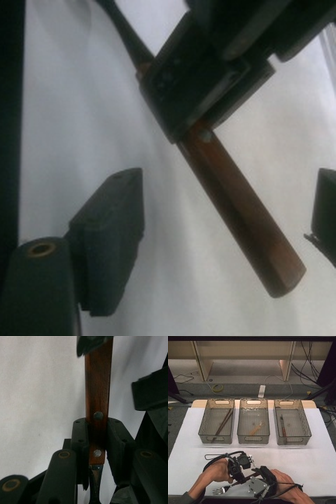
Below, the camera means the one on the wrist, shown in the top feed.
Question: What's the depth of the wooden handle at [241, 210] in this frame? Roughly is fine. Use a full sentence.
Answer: In camera coordinates, the wooden handle at [241, 210] has a depth of 0.10 m.

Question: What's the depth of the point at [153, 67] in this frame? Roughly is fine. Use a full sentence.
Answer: In camera coordinates, the point at [153, 67] has a depth of 0.10 m.

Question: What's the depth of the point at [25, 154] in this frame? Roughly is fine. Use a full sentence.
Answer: In camera coordinates, the point at [25, 154] has a depth of 0.13 m.

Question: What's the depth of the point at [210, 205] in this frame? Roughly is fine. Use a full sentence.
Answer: In camera coordinates, the point at [210, 205] has a depth of 0.16 m.

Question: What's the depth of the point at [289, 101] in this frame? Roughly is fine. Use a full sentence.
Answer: In camera coordinates, the point at [289, 101] has a depth of 0.21 m.

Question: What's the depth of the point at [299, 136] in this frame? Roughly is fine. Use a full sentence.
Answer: In camera coordinates, the point at [299, 136] has a depth of 0.20 m.

